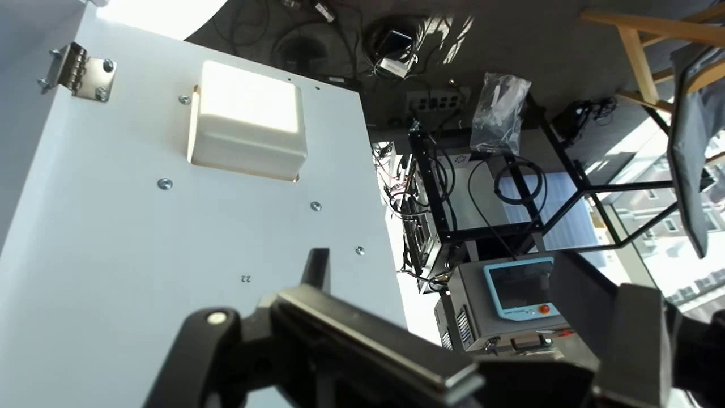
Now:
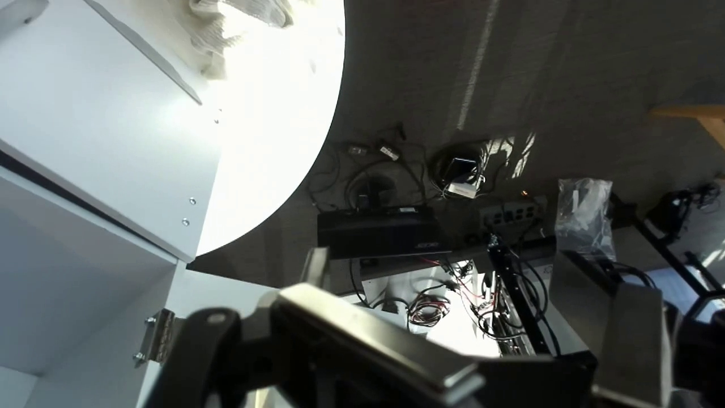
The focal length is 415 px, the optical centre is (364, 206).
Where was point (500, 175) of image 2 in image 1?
[432, 58]
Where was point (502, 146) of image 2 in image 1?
[439, 26]
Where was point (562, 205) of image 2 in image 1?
[483, 99]
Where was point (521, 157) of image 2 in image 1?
[455, 42]
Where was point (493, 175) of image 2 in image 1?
[426, 57]
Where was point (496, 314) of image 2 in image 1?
[406, 195]
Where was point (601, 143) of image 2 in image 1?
[530, 39]
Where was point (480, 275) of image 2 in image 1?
[398, 157]
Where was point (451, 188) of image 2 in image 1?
[383, 63]
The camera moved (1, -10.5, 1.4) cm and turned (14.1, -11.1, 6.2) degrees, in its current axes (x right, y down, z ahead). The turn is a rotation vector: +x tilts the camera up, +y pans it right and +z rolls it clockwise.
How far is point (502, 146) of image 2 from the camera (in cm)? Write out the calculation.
Match in image 1: (439, 26)
Lens distortion: small
Without the rotation = (439, 26) rotated by (-14.1, 11.1, -6.2) degrees = (503, 121)
Parallax in y = 121 - 146 = -25 px
Pixels from centre = 121 - 206 = -85 px
Depth = (focal length × move down - pixels from centre × move ahead) / parallax = (415 × (-10.5) - (-85) × 1.4) / (-25) = (-4357.5 - (-119)) / (-25) = -4238.5 / (-25) = 169.5 cm
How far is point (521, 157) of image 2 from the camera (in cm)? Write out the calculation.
Match in image 1: (455, 42)
Lens distortion: small
Without the rotation = (455, 42) rotated by (-14.1, 11.1, -6.2) degrees = (522, 133)
Parallax in y = 133 - 157 = -24 px
Pixels from centre = 133 - 206 = -73 px
Depth = (focal length × move down - pixels from centre × move ahead) / parallax = (415 × (-10.5) - (-73) × 1.4) / (-24) = (-4357.5 - (-102.2)) / (-24) = -4255.3 / (-24) = 177.3 cm
